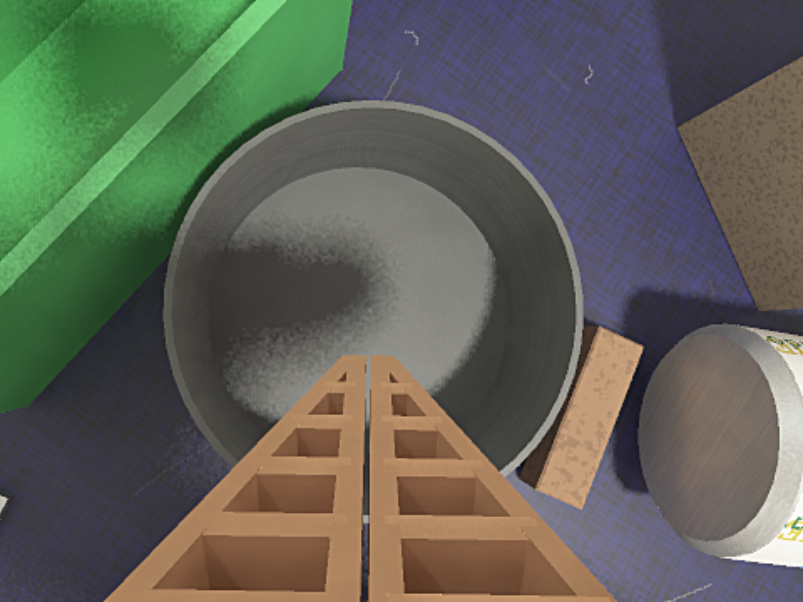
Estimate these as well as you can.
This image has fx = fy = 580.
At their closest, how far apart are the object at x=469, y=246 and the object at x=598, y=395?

22 mm.

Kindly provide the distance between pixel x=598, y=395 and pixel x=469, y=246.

71 mm.

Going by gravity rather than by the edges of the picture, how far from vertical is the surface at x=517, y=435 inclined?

0°.

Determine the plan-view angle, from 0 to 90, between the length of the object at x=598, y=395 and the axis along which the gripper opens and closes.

67°.

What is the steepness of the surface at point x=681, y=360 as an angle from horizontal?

90°.

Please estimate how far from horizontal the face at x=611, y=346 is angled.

0°.

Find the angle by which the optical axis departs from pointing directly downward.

11°.

